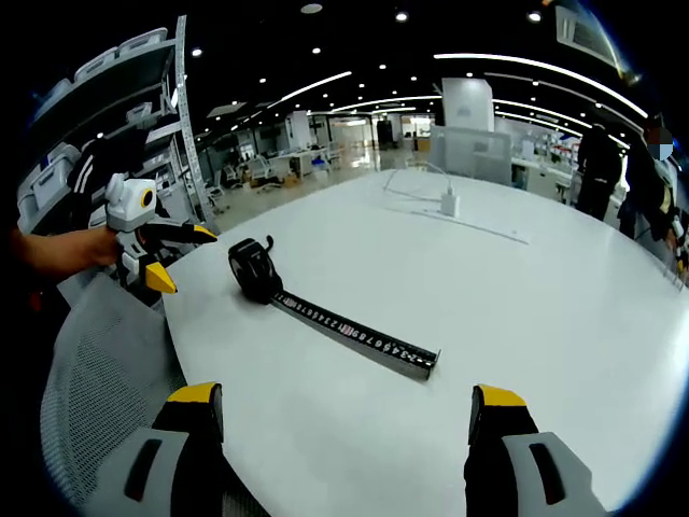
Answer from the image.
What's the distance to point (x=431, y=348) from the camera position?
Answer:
Around 23 centimeters.
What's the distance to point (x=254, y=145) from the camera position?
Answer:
Around 462 centimeters.
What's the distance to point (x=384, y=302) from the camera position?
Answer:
Around 30 centimeters.
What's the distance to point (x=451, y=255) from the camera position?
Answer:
Around 37 centimeters.
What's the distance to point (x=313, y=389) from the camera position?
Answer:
Around 20 centimeters.
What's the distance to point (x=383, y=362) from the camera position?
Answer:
Around 22 centimeters.
